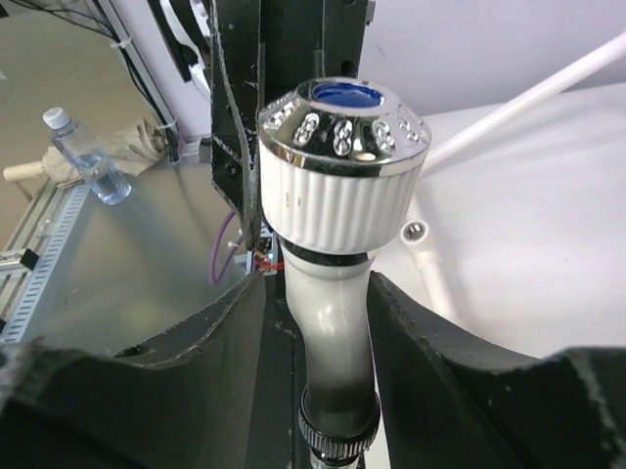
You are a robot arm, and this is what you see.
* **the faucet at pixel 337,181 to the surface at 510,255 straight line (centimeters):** 50.0
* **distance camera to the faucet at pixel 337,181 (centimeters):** 8.1
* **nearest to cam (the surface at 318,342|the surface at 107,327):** surface at 318,342
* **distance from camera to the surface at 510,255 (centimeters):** 51.1
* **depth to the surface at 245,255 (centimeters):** 58.6
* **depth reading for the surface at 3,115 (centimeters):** 110.1
